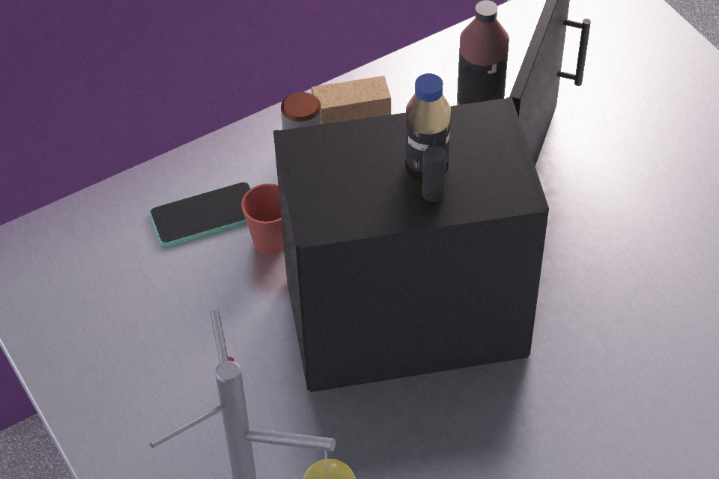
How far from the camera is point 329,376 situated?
1815 millimetres

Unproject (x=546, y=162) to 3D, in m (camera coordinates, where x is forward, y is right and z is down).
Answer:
(2.064, 0.259, -0.107)

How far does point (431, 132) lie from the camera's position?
160.5 cm

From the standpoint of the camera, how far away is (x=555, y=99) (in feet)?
6.852

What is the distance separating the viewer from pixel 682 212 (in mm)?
2004

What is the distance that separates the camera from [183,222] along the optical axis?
1.996 meters

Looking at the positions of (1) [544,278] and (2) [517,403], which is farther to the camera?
(1) [544,278]

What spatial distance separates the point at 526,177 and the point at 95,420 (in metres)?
0.603

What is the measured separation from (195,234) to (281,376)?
253 mm

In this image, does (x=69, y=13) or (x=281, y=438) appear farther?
(x=69, y=13)

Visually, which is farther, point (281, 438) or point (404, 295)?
point (404, 295)

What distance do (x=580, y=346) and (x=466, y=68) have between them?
429 millimetres

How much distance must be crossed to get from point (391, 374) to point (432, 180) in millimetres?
319

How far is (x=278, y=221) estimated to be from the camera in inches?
75.00

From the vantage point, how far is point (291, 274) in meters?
1.789

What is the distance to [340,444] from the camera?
5.862 ft

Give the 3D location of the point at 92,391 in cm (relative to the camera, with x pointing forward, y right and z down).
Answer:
(184.0, -33.0, 18.8)
